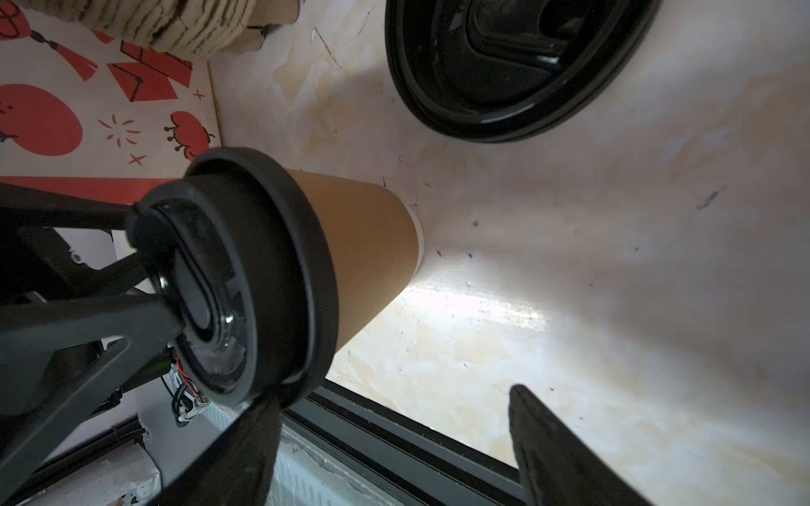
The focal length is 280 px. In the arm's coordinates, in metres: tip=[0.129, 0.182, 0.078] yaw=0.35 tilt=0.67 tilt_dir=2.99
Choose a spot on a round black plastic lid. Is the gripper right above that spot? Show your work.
Round black plastic lid: at (499, 67)
Spot straight below the gripper: (474, 325)
Error right in the picture ≈ 0.011 m
Error up in the picture ≈ 0.113 m
Picture right, in the arm's axes = (cos(yaw), sin(yaw)) = (cos(0.35), sin(0.35)) = (0.939, 0.343)
Picture up, in the arm's axes = (-sin(yaw), cos(yaw)) = (-0.343, 0.939)
Move = error right * picture right + error up * picture up = 0.011 * (0.939, 0.343) + 0.113 * (-0.343, 0.939) = (-0.028, 0.110) m
Goal = tip + move = (0.129, 0.182) + (-0.028, 0.110) = (0.101, 0.292) m
Length of the move = sqrt((-0.028)^2 + 0.110^2) = 0.114 m
Lined up (within 0.02 m)? 0.114 >= 0.02, so no
